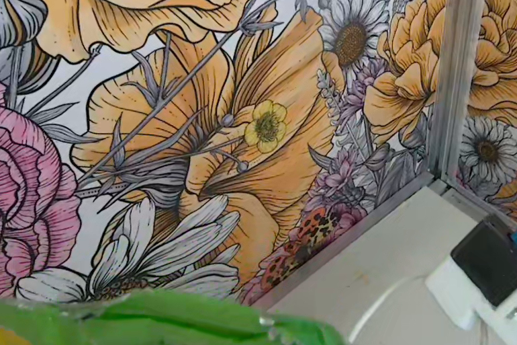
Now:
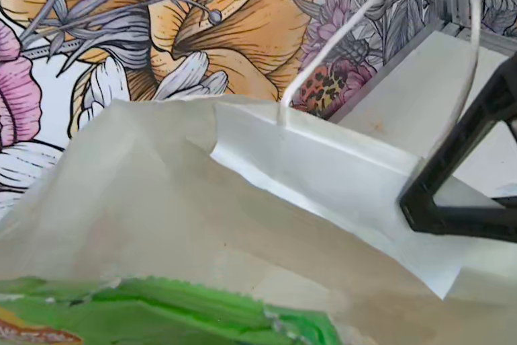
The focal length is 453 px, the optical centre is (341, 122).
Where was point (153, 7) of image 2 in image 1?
[194, 158]
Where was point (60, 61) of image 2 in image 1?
[105, 200]
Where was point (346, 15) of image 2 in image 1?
[352, 167]
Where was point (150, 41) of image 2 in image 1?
[183, 185]
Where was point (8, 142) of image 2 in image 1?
[39, 267]
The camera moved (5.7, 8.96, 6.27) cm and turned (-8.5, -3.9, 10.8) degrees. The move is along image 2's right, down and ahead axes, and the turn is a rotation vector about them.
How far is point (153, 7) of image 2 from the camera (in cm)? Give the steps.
In image 1: (194, 158)
Lens distortion: small, but non-square pixels can throw off triangulation
Depth ≈ 42.2 cm
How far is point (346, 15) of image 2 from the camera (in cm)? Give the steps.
In image 1: (352, 167)
Lens distortion: small, but non-square pixels can throw off triangulation
Depth ≈ 61.6 cm
